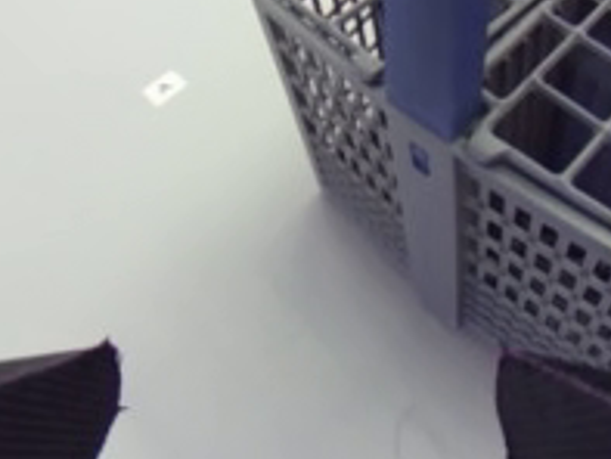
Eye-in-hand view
How far into the scene is the spot at pixel column 147, row 75, counting from the camera? Report lengths in m. 0.33 meters
Depth reading at the spot at pixel column 417, row 345? Report lengths in m. 0.24 meters
What depth would a depth sensor at the camera report for the spot at pixel column 38, row 392? Report lengths in m. 0.08 meters
